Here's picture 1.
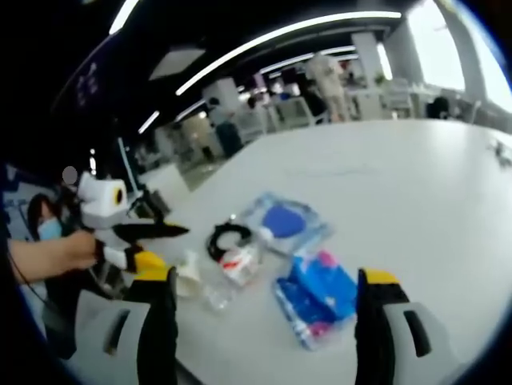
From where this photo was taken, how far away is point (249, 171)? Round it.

Maybe 0.7 m.

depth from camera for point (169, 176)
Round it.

Around 1.9 m.

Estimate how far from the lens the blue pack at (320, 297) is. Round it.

Maybe 0.2 m.

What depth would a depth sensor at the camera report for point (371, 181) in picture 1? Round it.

Depth: 0.4 m.

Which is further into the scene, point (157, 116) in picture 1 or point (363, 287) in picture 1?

That would be point (157, 116) in picture 1.

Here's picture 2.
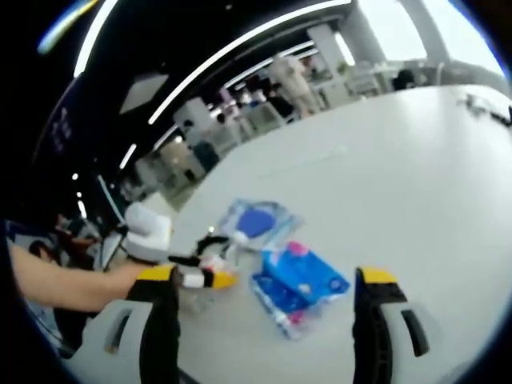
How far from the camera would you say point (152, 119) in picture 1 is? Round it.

Depth: 4.2 m.

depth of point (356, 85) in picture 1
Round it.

I'd say 3.7 m.

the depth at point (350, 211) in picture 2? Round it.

I'd say 0.3 m.

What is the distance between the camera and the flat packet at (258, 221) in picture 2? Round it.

It's roughly 0.4 m from the lens.

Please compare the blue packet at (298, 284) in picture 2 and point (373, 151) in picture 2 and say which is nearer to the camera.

I'd say the blue packet at (298, 284) in picture 2.

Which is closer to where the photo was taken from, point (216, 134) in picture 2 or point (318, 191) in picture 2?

It's point (318, 191) in picture 2.

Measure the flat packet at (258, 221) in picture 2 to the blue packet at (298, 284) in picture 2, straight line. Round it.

Straight line: 0.2 m.

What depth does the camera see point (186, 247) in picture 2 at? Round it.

That's 0.5 m.

